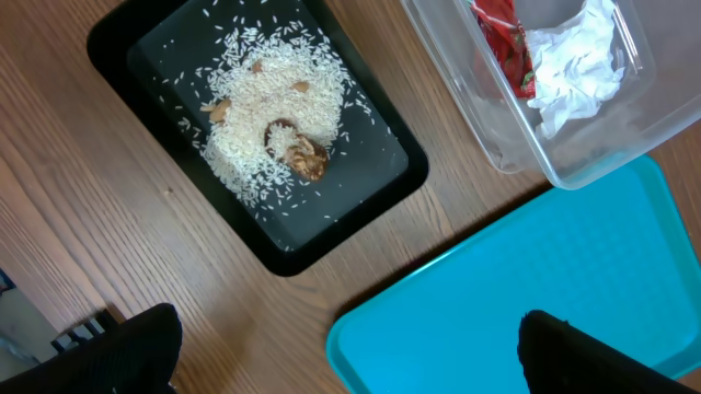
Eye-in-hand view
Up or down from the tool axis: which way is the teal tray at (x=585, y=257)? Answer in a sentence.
Shift down.

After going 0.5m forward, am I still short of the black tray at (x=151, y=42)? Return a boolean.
false

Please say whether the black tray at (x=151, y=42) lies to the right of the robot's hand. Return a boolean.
false

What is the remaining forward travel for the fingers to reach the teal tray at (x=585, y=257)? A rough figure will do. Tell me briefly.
0.26m ahead.

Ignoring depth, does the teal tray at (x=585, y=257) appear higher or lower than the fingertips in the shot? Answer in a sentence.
In the shot, the teal tray at (x=585, y=257) appears higher than the fingertips.

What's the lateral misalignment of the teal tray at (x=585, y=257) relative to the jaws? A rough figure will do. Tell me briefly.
0.27m to the right, approximately.

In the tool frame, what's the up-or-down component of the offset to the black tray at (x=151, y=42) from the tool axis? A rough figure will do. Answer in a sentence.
Move 0.06m up.

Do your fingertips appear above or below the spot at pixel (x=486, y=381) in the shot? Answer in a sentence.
In the shot, the fingertips are above the spot at pixel (x=486, y=381).

